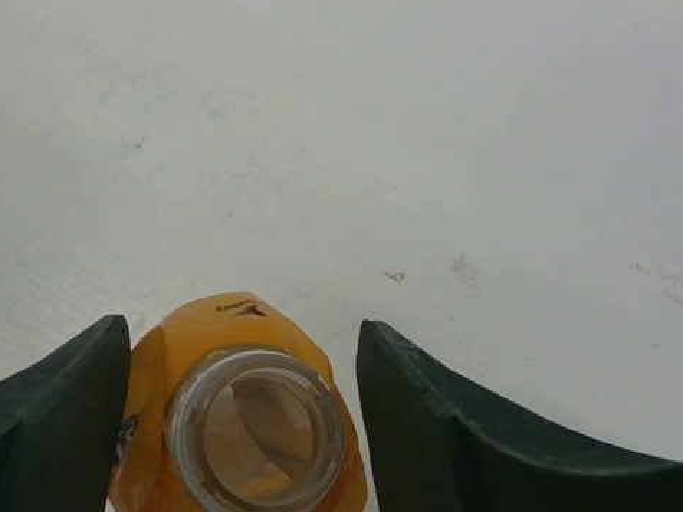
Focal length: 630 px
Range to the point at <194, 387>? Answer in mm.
The depth is 116 mm.
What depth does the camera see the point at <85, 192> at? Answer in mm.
Somewhere near 326 mm.
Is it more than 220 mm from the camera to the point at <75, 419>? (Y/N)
N
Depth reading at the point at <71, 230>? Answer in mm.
The point at <71, 230> sits about 317 mm away.
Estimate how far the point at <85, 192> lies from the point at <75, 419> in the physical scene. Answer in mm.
About 260 mm apart.
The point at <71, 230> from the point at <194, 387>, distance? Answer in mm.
Straight line: 236 mm.
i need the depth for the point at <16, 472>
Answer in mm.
About 68 mm from the camera.
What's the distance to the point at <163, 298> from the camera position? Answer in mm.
Its depth is about 316 mm.
